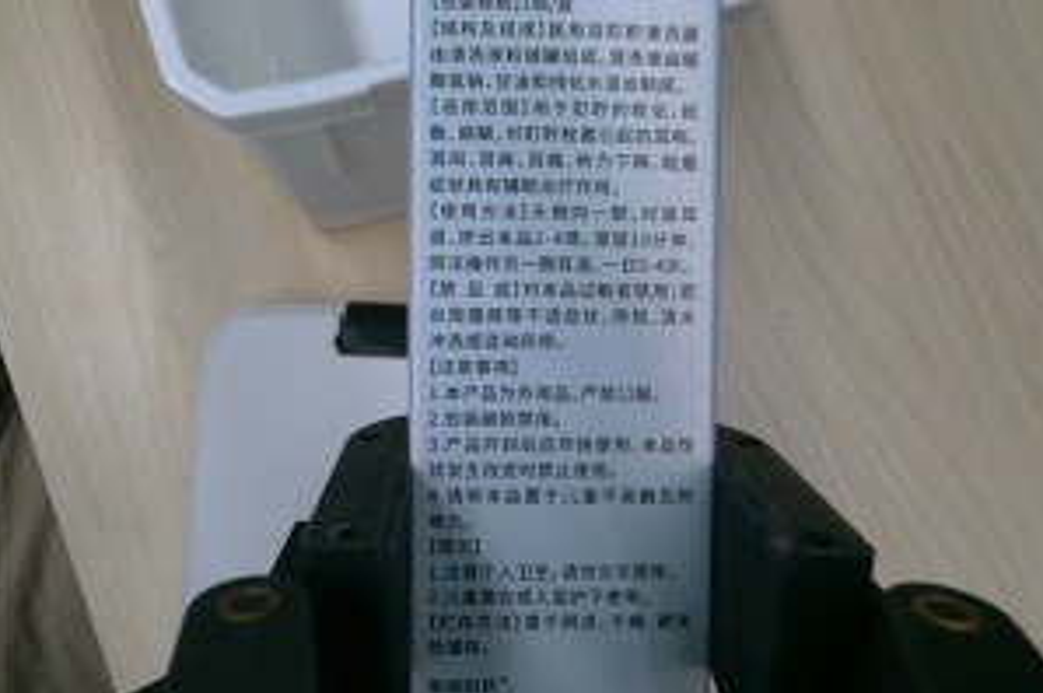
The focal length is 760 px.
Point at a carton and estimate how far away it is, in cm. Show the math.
Pixel: (558, 316)
Endpoints: (411, 420), (712, 420)
Apparent span = 712 - 411 = 301 px
Actual span: about 3.5 cm
Distance from the camera = focal length * actual span / apparent span = 760 * 3.5 / 301 = 8.8 cm
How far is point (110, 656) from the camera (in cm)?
31.3
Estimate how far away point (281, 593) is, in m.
0.070
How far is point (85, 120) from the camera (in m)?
0.332
